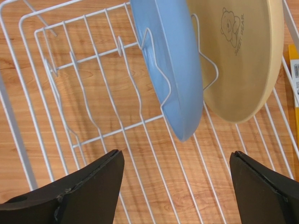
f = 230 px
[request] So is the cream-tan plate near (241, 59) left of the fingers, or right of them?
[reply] Easy: right.
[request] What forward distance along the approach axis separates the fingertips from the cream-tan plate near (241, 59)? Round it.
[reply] 5 inches forward.
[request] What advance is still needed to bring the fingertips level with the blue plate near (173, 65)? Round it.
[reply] About 2 inches.
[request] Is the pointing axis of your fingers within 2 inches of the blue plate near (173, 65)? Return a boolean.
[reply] True
